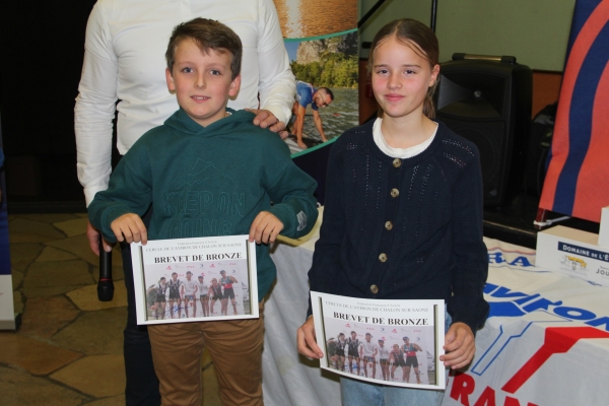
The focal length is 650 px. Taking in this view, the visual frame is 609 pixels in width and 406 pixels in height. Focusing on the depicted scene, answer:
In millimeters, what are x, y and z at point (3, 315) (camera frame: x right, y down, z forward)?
(-1398, 521, 2998)

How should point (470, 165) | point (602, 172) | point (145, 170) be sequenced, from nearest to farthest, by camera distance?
point (470, 165) → point (145, 170) → point (602, 172)

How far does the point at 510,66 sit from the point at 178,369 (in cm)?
177

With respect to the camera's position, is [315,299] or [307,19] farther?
[307,19]

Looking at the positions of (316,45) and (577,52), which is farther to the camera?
(316,45)

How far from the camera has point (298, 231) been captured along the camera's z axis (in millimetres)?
1468

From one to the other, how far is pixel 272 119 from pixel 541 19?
323 centimetres

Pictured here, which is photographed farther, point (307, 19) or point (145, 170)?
point (307, 19)

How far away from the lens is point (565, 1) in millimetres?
4008

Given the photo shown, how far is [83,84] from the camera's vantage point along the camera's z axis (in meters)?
1.71

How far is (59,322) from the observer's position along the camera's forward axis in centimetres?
315

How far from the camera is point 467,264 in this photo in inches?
51.2

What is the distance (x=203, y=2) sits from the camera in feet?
5.34

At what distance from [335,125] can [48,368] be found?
1.58 metres

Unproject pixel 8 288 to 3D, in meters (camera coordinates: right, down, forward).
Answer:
(-1.34, 0.39, 2.92)

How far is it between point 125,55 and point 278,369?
1.11 meters

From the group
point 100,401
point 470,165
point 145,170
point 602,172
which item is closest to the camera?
point 470,165

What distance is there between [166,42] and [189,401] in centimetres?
91

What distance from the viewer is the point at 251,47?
1667 mm

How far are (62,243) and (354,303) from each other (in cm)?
344

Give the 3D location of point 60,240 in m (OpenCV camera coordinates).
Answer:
(-1.63, 0.25, 4.30)

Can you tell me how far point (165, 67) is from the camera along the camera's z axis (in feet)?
5.29

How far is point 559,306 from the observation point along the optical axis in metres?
1.59
